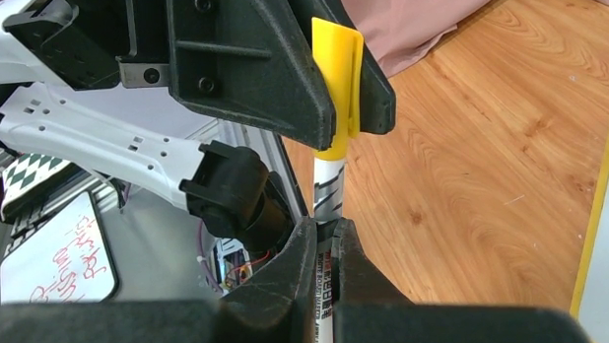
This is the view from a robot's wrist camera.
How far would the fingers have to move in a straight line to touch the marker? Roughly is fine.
65 millimetres
